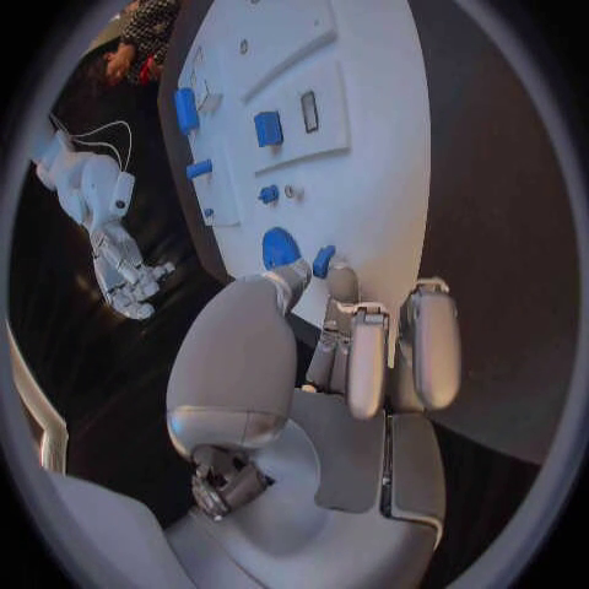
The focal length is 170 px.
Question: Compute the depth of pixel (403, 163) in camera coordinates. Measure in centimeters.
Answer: Estimated at 7.6 cm.

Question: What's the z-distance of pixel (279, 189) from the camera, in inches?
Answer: Estimated at 6.1 in.

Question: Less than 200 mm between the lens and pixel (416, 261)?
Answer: yes

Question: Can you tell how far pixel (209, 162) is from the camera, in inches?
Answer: I'd estimate 7.6 in.

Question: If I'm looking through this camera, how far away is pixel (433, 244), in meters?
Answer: Close to 0.084 m.

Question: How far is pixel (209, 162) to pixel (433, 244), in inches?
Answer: About 10.8 in.

